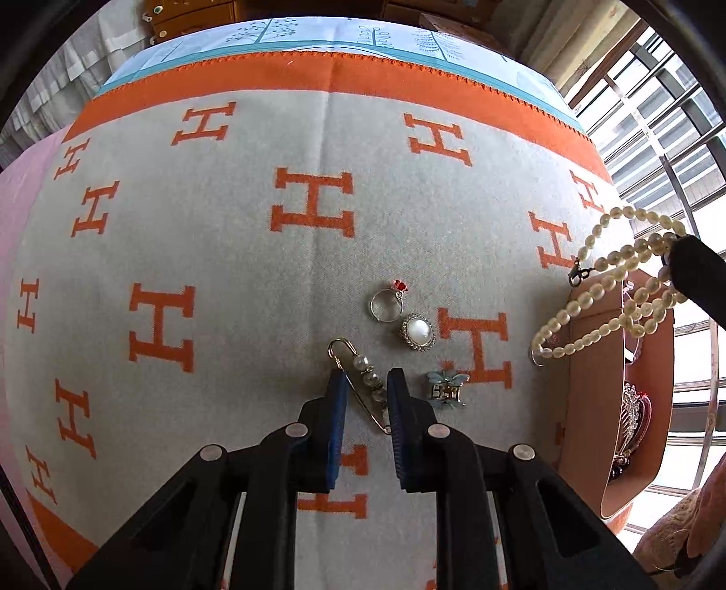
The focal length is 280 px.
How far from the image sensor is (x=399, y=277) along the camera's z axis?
0.143 meters

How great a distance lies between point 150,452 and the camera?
0.105m

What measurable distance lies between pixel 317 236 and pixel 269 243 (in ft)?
0.083

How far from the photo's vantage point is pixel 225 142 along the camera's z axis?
0.146 m

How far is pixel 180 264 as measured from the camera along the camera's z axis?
0.127 meters

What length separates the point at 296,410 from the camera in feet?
0.403

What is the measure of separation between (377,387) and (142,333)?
0.130m

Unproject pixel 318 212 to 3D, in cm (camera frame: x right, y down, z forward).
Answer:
(-2.3, -5.2, 14.4)

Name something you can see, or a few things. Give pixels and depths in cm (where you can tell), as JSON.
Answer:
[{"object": "open pink jewellery box", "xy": [586, 409], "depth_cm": 12.6}, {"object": "sparkly hair comb", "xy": [633, 409]}, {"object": "white pearl necklace", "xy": [597, 291]}]

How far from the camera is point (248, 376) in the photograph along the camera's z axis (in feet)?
0.403

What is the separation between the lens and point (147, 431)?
10.7 cm

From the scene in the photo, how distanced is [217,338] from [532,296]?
18.3cm

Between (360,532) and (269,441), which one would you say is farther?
(360,532)

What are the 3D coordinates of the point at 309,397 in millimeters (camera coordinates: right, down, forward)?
(-24, 42, 125)

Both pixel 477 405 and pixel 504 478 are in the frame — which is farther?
pixel 477 405

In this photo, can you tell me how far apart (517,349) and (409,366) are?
6.9cm

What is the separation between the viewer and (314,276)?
0.448 feet
